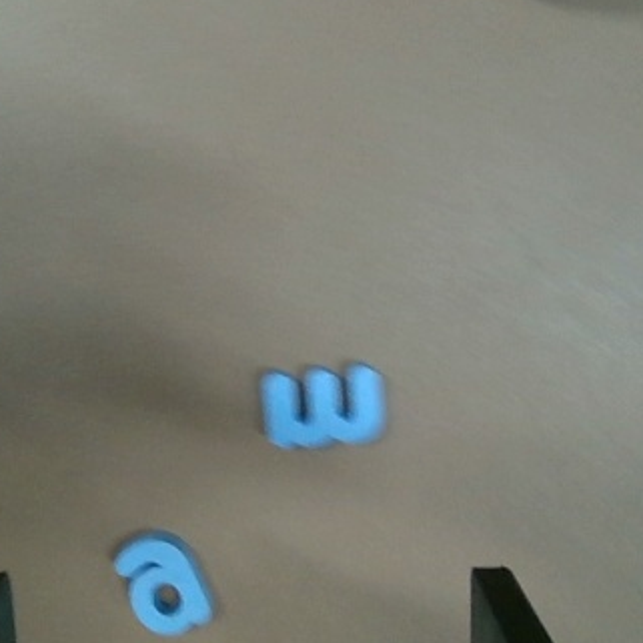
the small blue letter at pixel x=173, y=603 depth (from camera)	26.3cm
planar TCP move to the small blue letter at pixel x=173, y=603	3.0cm left, 5.6cm down
